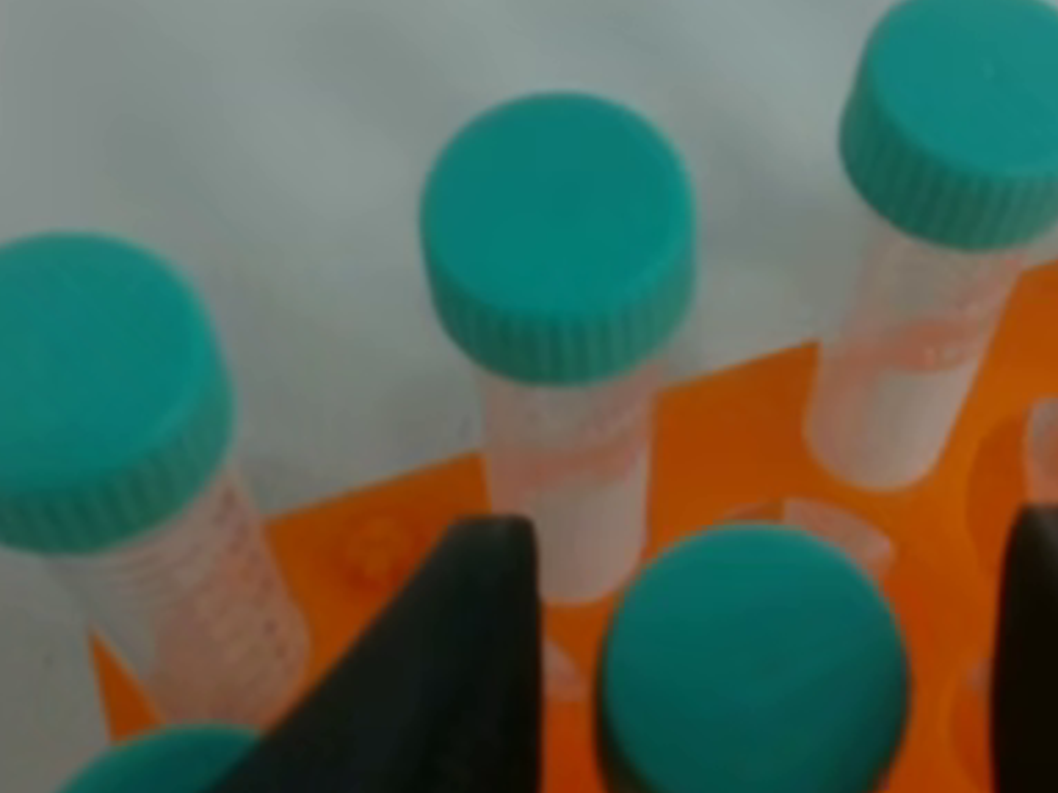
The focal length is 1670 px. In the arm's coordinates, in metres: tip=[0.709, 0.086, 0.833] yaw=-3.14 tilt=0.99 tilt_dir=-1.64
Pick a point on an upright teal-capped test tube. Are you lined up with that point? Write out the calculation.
Upright teal-capped test tube: at (755, 686)
Spot straight below the gripper: (774, 634)
Offset right in the image ≈ -0.004 m
Offset up in the image ≈ -0.010 m
Image right, in the arm's axes = (cos(yaw), sin(yaw)) = (cos(-3.14), sin(-3.14)) = (-1.000, -0.002)
Image up, in the arm's axes = (-sin(yaw), cos(yaw)) = (0.002, -1.000)
Move = offset right × image right + offset up × image up = -0.004 × (-1.000, -0.002) + (-0.010) × (0.002, -1.000) = (0.004, 0.010) m
Target = tip + move = (0.709, 0.086) + (0.004, 0.010) = (0.713, 0.096) m
Distance to move = √(0.004² + 0.010²) = 0.011 m
Lined up (within 0.02 m)? 0.011 < 0.02, so yes
